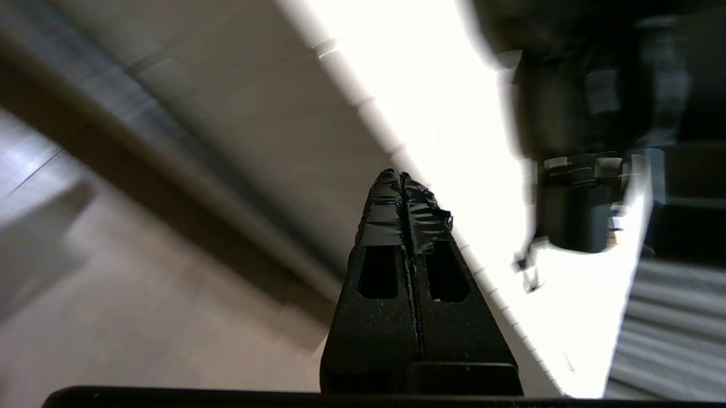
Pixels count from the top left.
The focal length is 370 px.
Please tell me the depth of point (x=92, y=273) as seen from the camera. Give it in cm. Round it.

41 cm

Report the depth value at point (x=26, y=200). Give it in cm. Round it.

37 cm

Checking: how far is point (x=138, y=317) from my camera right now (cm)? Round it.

45 cm

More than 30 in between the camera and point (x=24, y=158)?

No

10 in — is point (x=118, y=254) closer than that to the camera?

No

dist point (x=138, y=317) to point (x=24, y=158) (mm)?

214 mm

